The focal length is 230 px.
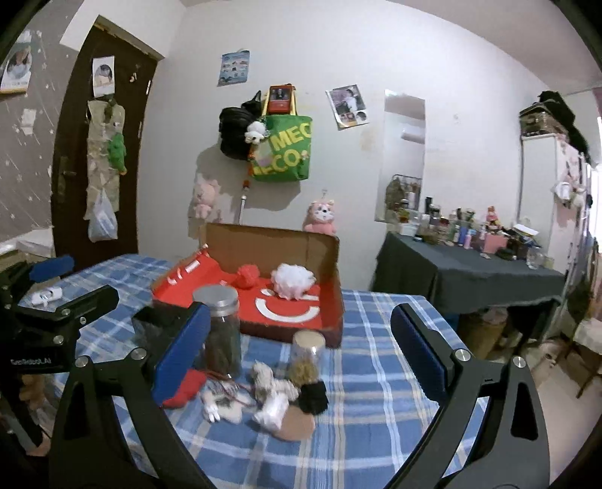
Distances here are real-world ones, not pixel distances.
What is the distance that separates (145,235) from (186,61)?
4.698 ft

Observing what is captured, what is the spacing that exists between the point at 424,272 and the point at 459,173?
0.96 m

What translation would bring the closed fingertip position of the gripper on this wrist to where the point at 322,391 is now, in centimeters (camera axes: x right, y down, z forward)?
(2.7, 14.4, 10.4)

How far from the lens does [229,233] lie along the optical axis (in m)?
0.60

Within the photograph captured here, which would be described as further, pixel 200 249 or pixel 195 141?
pixel 195 141

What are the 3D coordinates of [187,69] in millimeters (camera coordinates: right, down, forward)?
(-847, -1288, 1255)

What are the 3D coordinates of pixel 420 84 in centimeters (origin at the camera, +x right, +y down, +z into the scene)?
(83.6, -107.6, 117.5)

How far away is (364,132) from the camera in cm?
129.8

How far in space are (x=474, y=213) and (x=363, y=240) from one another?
797mm

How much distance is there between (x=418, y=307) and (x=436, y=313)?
2.01 inches

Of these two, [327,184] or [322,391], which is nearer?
[322,391]

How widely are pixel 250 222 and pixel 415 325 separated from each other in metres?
1.45

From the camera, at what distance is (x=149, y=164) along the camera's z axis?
1.44 meters

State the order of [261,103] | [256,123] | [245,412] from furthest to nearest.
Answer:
[261,103] > [256,123] > [245,412]

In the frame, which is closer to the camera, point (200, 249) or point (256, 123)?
point (200, 249)

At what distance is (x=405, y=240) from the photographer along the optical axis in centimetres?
118.1

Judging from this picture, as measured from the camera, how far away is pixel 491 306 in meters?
0.76

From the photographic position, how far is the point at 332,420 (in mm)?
217

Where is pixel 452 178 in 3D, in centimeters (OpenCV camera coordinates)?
(105.3, -42.4, 130.3)

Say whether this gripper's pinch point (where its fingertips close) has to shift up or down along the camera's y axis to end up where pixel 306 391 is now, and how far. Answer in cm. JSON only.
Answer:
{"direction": "down", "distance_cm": 14.1}

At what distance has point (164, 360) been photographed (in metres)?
0.06

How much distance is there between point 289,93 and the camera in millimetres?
1180

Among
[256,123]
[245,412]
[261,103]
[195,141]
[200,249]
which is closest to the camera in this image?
[245,412]

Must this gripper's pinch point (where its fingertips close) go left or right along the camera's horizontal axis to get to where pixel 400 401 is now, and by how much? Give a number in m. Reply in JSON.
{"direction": "right", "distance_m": 0.137}

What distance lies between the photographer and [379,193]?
1.38 m

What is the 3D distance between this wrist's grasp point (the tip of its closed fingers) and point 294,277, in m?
0.39

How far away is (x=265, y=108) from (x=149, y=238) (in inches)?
51.26
